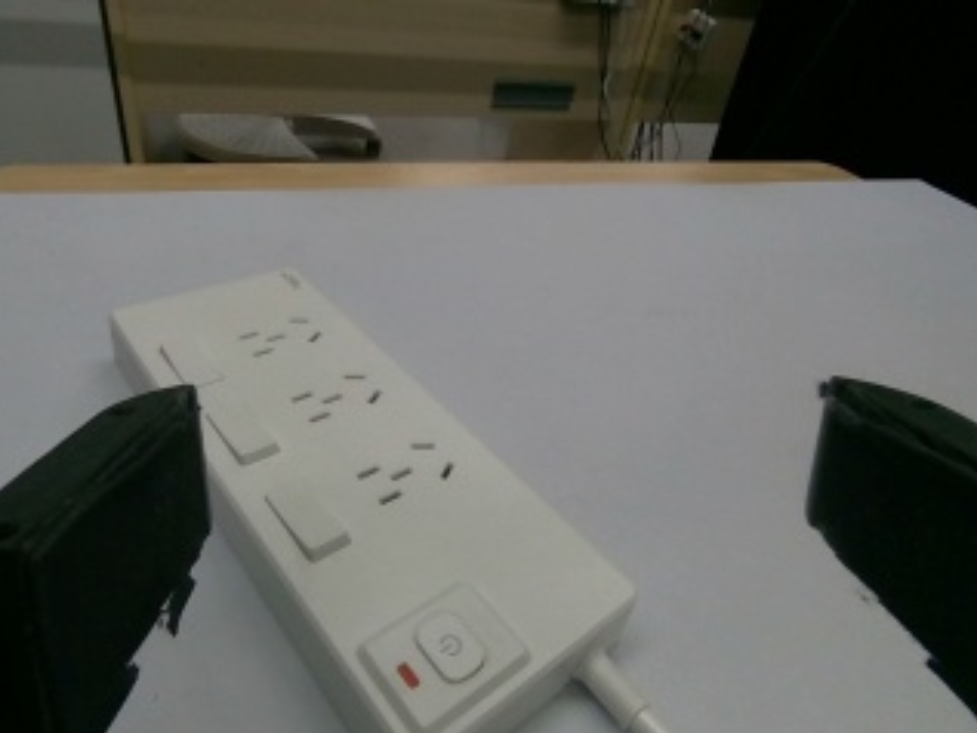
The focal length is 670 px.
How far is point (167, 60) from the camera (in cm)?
130.6
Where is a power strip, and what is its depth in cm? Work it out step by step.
Pixel: (355, 494)
Edge pixels: (248, 568), (464, 431)
Size in the image = √((464 - 248)² + (568 - 431)²) = 256 px
Actual size ≈ 8.7 cm
Depth = focal length · actual size / size in the image = 670 · 8.7 / 256 = 22.8 cm
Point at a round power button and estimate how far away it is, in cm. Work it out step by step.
Pixel: (445, 645)
Edge pixels: (429, 619), (471, 672)
Size in the image = √((471 - 429)² + (672 - 619)²) = 68 px
Actual size ≈ 1.8 cm
Depth = focal length · actual size / size in the image = 670 · 1.8 / 68 = 17.7 cm
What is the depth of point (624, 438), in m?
0.291
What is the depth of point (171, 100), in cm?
136.2
